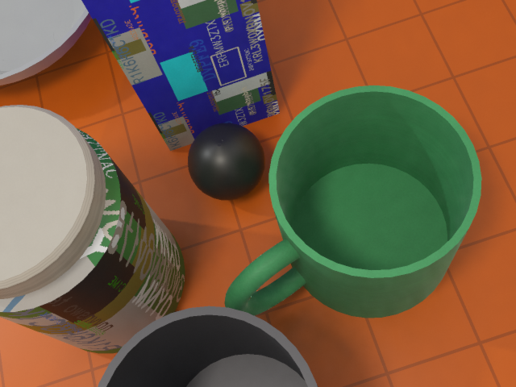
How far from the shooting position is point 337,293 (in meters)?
0.28

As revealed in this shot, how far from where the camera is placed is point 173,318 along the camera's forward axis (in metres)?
0.22

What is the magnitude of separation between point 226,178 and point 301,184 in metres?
0.04

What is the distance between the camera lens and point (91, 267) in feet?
0.74

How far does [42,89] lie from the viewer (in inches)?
15.29

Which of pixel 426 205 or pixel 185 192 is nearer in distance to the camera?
pixel 426 205

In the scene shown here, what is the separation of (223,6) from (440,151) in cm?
11.4

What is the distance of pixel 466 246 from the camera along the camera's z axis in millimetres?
319

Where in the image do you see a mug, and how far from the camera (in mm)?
[365, 204], 330 mm

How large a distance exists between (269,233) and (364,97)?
94 mm

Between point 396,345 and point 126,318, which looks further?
point 396,345

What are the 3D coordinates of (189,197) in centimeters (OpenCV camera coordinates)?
(-3.7, 0.2, 34.8)

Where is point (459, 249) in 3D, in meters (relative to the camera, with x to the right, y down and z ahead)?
(0.100, 0.028, 0.319)

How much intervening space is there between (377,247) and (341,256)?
18 millimetres

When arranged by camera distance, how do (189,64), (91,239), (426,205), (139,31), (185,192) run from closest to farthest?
(91,239), (139,31), (189,64), (426,205), (185,192)

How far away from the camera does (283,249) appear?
0.26m

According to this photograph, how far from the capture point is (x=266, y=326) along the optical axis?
219 millimetres

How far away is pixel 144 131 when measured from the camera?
368 millimetres
